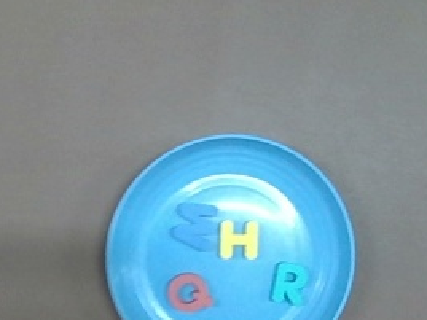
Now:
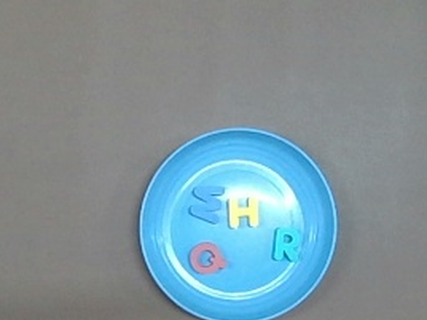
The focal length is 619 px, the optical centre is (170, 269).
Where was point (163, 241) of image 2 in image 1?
[136, 267]
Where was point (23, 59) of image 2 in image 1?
out of view
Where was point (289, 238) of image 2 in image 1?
[292, 276]
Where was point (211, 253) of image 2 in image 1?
[194, 287]
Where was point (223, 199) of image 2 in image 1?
[215, 222]
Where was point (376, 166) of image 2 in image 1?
[409, 195]
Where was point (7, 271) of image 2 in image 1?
out of view
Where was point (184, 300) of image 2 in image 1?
out of view
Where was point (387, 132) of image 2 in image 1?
out of view
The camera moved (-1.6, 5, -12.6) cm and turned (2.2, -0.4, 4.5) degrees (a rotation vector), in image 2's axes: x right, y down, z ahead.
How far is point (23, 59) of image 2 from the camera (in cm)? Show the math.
Match in image 1: out of view, so can't triangulate
Estimated depth ≈ 63.5 cm
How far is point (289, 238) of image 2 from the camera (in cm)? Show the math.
Match in image 1: (292, 276)
Lens distortion: small
Without the rotation = (292, 276) rotated by (-2.2, 0.4, -4.5) degrees = (298, 290)
Shift in y = 290 − 238 = 52 px
Pixels from centre = 290 − 269 = 21 px
Depth = (focal length × move down − pixels from centre × move ahead) / shift = (619 × 5 − 21 × (-12.6)) / 52 = (3095 − (-264.6)) / 52 = 3359.6 / 52 = 64.6 cm
